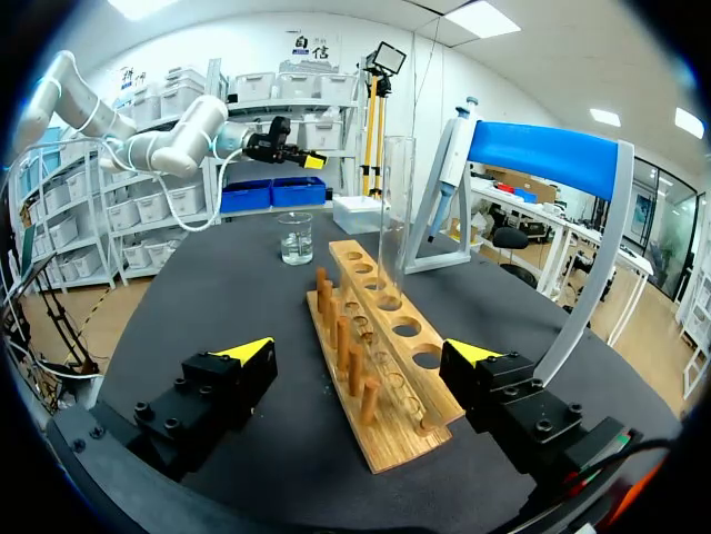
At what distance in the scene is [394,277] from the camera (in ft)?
0.577

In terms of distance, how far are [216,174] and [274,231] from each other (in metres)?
1.349

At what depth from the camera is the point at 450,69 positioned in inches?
82.64

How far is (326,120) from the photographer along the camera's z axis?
1460 mm

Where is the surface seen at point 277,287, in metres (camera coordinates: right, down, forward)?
(-0.130, 0.043, 0.348)

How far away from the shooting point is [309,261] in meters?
0.427

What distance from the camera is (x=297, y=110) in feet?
5.360

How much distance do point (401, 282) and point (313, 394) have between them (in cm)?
13.2

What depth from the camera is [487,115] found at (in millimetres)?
2546

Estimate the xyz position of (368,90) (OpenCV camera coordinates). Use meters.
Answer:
(0.063, -1.379, 1.549)

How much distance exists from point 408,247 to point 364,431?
1.006 ft

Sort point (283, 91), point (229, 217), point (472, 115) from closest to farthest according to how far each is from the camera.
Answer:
point (472, 115) → point (283, 91) → point (229, 217)

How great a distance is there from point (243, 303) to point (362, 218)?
0.347m

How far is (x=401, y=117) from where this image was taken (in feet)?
7.227

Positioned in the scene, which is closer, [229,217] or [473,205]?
[229,217]

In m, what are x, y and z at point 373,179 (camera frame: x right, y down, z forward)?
(0.123, -0.746, 2.090)

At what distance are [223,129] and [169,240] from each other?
5.898 ft

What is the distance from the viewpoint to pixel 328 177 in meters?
2.256

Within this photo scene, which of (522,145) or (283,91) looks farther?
(283,91)

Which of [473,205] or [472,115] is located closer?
[472,115]

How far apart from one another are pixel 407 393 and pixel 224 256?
0.431 metres

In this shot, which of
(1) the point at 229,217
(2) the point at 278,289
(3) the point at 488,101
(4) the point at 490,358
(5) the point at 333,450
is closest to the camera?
(4) the point at 490,358

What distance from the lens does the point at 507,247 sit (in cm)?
135.1
